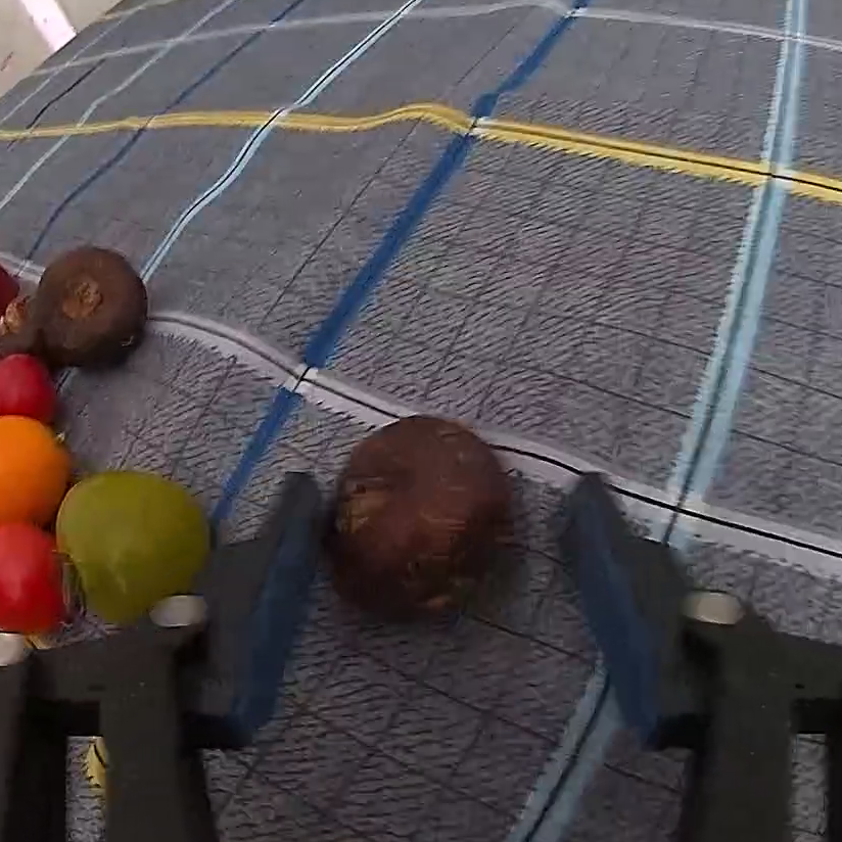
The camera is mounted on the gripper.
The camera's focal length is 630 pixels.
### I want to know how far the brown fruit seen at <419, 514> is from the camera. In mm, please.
I'd say 98 mm.

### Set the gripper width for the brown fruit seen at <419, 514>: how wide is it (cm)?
Approximately 3.1 cm.

